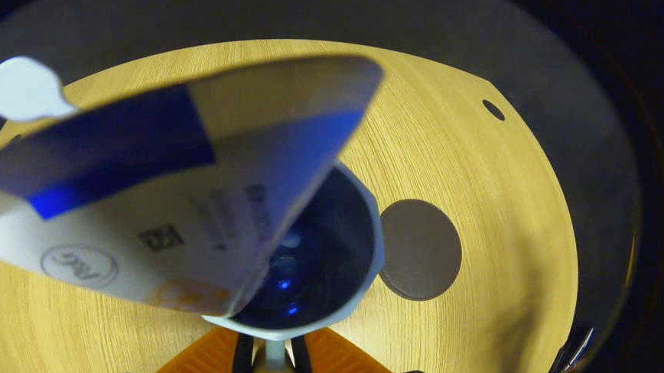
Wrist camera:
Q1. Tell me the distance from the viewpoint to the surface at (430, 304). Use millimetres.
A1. 187 mm

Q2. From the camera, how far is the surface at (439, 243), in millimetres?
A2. 217 mm

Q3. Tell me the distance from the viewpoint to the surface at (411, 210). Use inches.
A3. 8.8 in

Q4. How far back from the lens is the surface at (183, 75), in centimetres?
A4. 24.8 cm

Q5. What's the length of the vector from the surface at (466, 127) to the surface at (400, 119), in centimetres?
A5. 12.5 cm

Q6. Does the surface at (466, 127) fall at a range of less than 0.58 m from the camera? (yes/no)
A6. yes

